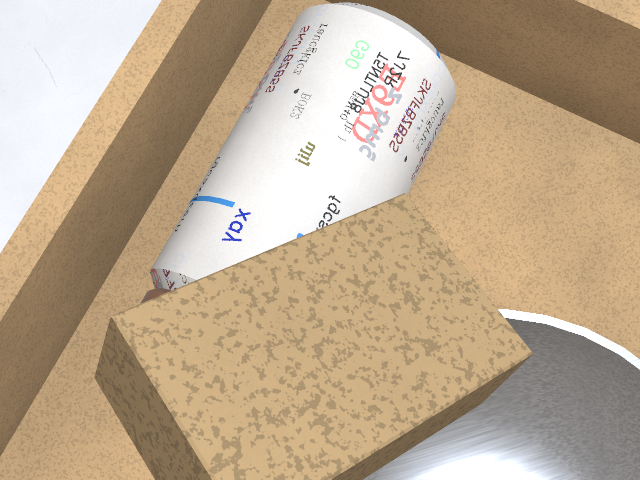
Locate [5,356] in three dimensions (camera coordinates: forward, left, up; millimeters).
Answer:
(300, 104, -38)

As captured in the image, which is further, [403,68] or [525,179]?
[525,179]

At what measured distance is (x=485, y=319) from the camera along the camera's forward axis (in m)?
0.270

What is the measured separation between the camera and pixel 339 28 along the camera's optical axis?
1.056 feet

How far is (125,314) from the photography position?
9.17 inches

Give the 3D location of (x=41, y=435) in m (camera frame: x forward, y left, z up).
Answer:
(0.343, 0.105, -0.074)

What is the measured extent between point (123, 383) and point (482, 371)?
100 millimetres

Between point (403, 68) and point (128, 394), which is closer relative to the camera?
point (128, 394)

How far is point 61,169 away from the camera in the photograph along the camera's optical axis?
29.8 cm

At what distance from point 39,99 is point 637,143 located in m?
0.254

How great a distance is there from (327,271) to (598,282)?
153 mm

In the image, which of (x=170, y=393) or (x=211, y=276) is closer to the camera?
(x=170, y=393)

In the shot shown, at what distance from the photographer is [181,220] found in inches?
12.49

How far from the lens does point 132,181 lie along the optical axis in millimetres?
338

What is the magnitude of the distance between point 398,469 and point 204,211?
0.121 meters

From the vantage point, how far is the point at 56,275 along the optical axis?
31.0cm

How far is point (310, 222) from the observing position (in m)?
0.300
